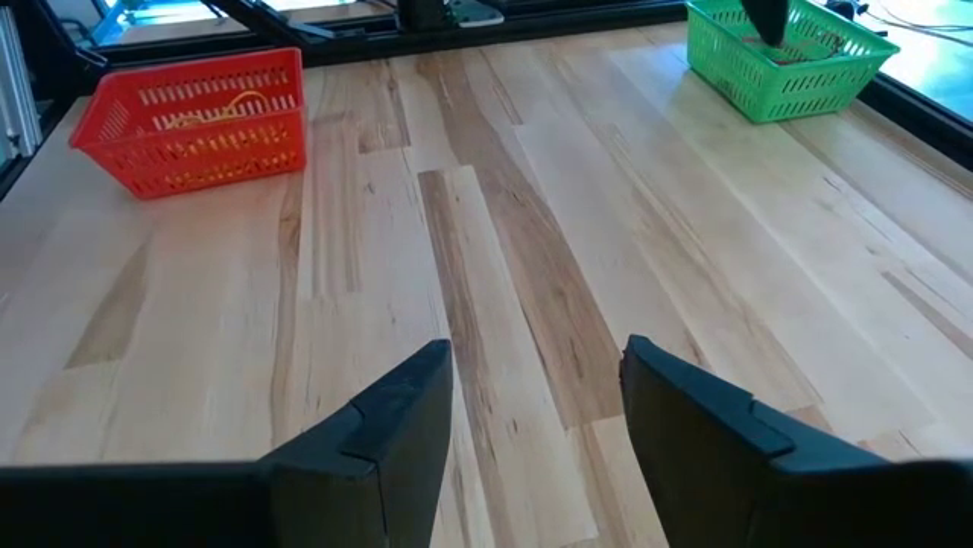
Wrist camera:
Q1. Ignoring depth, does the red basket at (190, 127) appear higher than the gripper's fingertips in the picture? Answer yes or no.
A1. yes

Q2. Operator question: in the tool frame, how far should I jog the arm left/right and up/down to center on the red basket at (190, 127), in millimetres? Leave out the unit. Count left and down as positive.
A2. (+221, -33)

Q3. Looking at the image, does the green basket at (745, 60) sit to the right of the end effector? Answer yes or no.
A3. yes

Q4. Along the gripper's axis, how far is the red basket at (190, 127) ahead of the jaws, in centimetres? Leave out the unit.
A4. 25.5

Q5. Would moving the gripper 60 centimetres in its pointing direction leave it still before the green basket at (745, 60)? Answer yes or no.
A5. no

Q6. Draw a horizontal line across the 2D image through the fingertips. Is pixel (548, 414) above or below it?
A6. below

